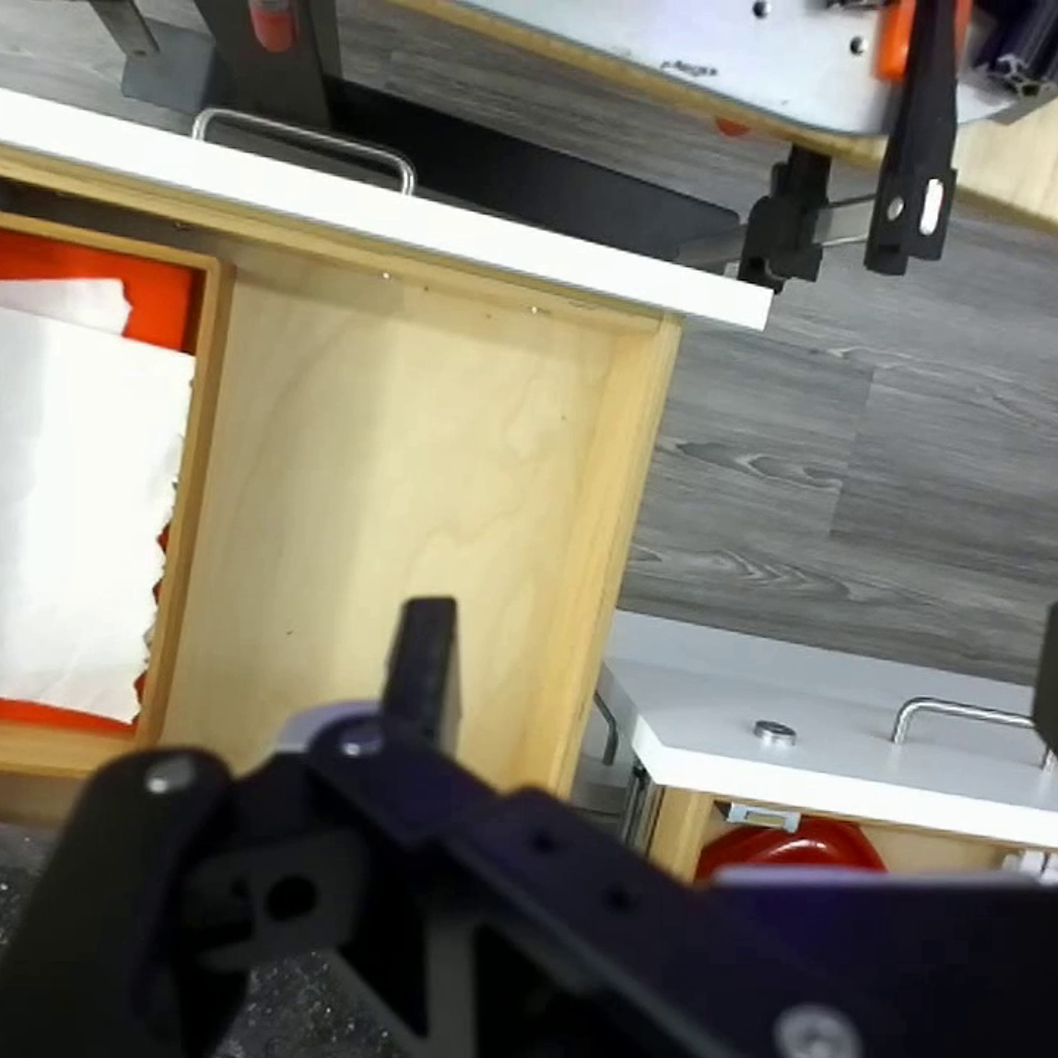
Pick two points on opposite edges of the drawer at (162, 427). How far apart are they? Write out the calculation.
Real size ~ 32.4 cm
Opposite edges: (63, 811), (235, 151)
Apparent size = sqrt((235 - 63)**2 + (811 - 151)**2) = 682 px
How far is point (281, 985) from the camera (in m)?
0.46
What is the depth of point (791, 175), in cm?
48.2
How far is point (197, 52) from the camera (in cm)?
110.6
